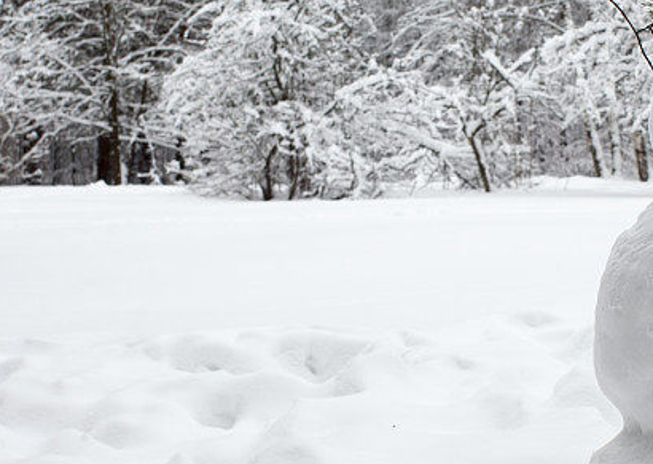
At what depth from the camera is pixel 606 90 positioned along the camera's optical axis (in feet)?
33.4

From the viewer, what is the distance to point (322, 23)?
11849 mm

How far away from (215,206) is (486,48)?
16.4ft

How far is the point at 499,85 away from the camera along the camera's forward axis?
1209 cm

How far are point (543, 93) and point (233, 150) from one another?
418 centimetres

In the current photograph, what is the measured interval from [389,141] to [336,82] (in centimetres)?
109

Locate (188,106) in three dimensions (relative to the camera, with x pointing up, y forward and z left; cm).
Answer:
(161, 1117, 174)

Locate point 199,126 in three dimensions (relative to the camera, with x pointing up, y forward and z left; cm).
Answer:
(138, 1139, 163)

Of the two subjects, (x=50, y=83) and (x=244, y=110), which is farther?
(x=50, y=83)

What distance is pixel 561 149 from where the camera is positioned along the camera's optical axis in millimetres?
20947

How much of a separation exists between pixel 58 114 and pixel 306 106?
298 inches

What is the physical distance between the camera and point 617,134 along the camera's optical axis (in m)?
14.6

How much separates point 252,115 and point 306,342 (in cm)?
732

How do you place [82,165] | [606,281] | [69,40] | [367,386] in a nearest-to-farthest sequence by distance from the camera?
[606,281] → [367,386] → [69,40] → [82,165]

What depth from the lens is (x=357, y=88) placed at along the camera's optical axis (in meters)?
10.9

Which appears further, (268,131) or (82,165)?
(82,165)

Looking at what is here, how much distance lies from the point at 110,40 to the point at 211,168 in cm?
651

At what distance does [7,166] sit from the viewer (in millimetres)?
16411

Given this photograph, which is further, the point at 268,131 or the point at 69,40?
the point at 69,40

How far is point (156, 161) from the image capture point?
20996 mm

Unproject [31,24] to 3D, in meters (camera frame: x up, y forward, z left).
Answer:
(4.11, 17.69, 5.80)

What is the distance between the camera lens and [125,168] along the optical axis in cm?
2128

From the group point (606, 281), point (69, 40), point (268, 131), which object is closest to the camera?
point (606, 281)
